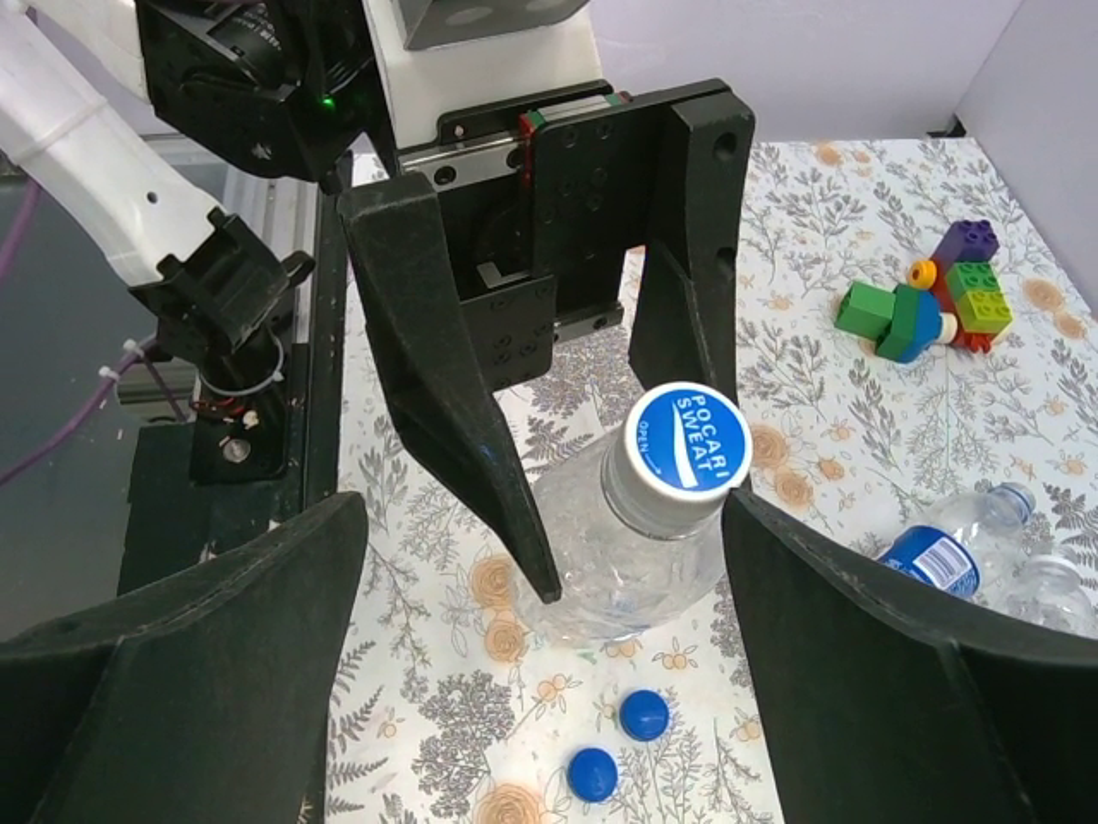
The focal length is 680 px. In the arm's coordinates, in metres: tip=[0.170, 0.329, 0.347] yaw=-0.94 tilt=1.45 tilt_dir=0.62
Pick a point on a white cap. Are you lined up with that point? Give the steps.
White cap: pixel (680, 450)
Where the gripper would land if it went straight down: (533, 583)
Gap right in the picture ~ 0.030 m
Gap up in the picture ~ 0.010 m
Picture right, in the arm's axes = (cos(yaw), sin(yaw)) = (cos(-0.94), sin(-0.94)) = (0.590, -0.808)
Picture up, in the arm's axes = (-sin(yaw), cos(yaw)) = (0.808, 0.590)
Move = gap right * picture right + gap up * picture up = 0.030 * (0.590, -0.808) + 0.010 * (0.808, 0.590) = (0.026, -0.018) m
New position = tip + move = (0.170, 0.329) + (0.026, -0.018) = (0.196, 0.311) m
Distance to move = sqrt(0.026**2 + (-0.018)**2) = 0.032 m
Lined up (within 0.02 m)? 0.032 >= 0.02, so no
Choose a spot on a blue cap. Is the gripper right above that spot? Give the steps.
Blue cap: pixel (592, 771)
Where the gripper would land if it went straight down: (533, 583)
Gap right in the picture ~ 0.047 m
Gap up in the picture ~ -0.022 m
Picture right, in the arm's axes = (cos(yaw), sin(yaw)) = (cos(-0.94), sin(-0.94)) = (0.590, -0.808)
Picture up, in the arm's axes = (-sin(yaw), cos(yaw)) = (0.808, 0.590)
Move = gap right * picture right + gap up * picture up = 0.047 * (0.590, -0.808) + (-0.022) * (0.808, 0.590) = (0.010, -0.051) m
New position = tip + move = (0.170, 0.329) + (0.010, -0.051) = (0.180, 0.278) m
Distance to move = sqrt(0.010**2 + (-0.051)**2) = 0.052 m
Lined up (within 0.02 m)? 0.052 >= 0.02, so no
